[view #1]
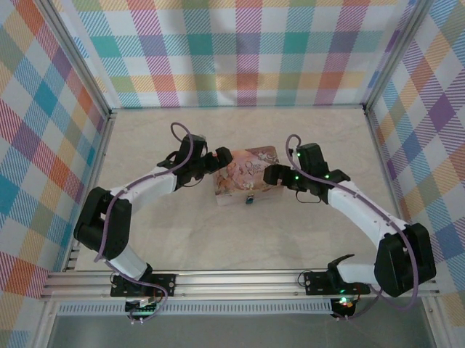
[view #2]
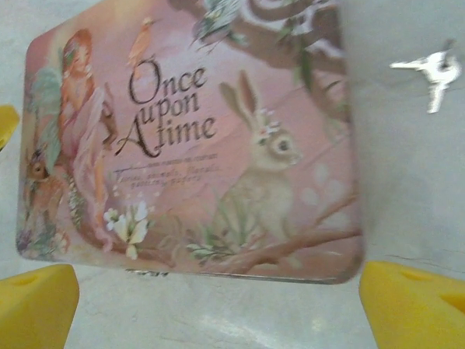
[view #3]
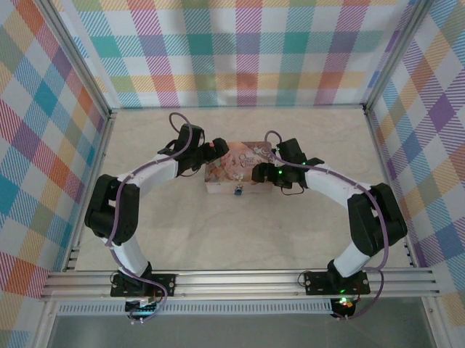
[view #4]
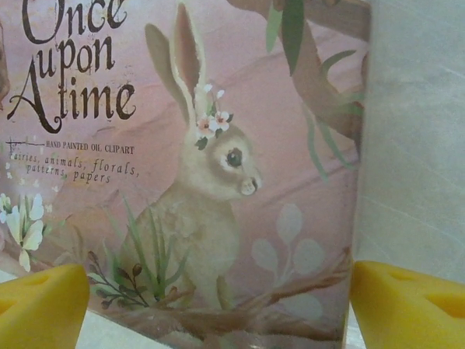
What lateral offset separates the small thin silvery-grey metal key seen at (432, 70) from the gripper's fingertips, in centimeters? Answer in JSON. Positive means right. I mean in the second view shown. {"right_cm": 13}
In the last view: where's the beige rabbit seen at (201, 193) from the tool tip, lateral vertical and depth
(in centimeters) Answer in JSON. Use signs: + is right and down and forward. {"right_cm": 0, "down_cm": -3, "forward_cm": 0}
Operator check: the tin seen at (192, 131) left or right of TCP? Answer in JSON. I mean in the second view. {"estimate": "left"}
